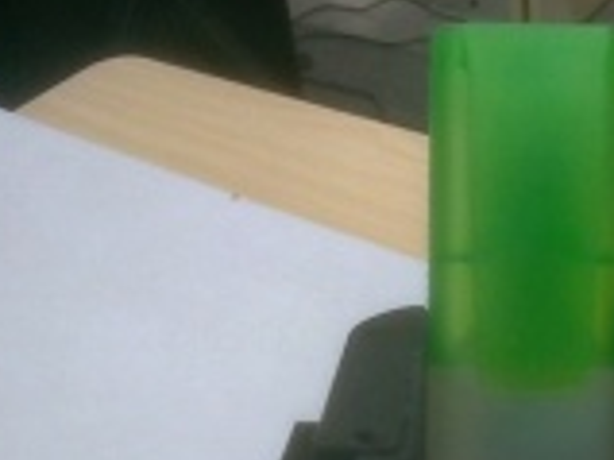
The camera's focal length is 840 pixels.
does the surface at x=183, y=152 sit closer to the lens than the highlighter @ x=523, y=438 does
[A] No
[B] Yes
[A]
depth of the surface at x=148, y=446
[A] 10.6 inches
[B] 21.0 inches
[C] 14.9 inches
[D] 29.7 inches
[A]
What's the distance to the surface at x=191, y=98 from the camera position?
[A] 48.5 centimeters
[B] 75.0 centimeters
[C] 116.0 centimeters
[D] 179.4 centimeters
[A]
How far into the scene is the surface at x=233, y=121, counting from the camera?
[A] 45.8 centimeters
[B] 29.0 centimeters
[A]
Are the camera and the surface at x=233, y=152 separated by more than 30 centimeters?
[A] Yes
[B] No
[A]
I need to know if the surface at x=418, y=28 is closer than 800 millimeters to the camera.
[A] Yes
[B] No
[B]
